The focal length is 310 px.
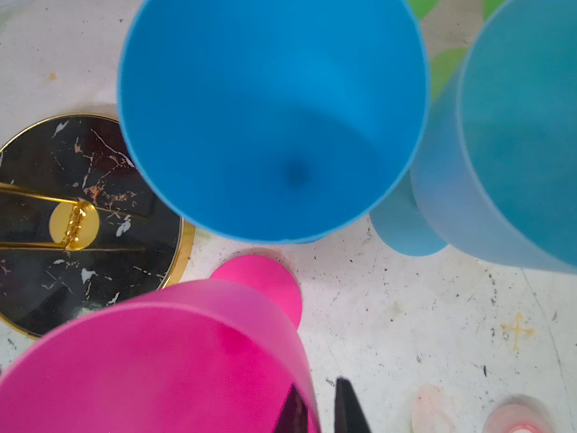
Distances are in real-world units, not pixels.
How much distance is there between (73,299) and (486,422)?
31.1 cm

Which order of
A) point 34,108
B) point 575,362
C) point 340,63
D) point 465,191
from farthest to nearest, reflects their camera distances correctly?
1. point 34,108
2. point 575,362
3. point 340,63
4. point 465,191

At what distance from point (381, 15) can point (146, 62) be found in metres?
0.070

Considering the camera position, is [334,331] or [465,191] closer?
[465,191]

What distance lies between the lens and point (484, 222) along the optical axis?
0.083m

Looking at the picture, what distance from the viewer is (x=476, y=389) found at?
0.223 metres

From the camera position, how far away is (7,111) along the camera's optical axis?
0.909ft

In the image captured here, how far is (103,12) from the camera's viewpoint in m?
0.279

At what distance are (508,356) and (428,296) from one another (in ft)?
0.242

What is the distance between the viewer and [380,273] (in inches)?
9.36

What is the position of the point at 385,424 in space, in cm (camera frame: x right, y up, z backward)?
(7.3, -14.5, -22.7)

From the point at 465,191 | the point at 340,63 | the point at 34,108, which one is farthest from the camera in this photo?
the point at 34,108

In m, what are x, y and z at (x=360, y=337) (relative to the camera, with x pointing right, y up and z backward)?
(0.056, -0.086, -0.235)

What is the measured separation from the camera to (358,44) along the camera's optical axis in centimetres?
11.1

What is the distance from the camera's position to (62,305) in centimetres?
23.6

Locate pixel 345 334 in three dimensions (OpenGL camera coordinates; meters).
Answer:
(0.044, -0.085, -0.236)

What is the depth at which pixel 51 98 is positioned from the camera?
0.902 feet

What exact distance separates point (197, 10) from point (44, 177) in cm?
21.1

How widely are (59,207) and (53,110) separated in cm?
8.3

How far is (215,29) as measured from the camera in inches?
4.22

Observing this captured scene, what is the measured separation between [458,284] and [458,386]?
0.071 m

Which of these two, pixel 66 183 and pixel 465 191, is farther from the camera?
pixel 66 183

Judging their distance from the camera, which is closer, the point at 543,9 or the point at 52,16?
the point at 543,9
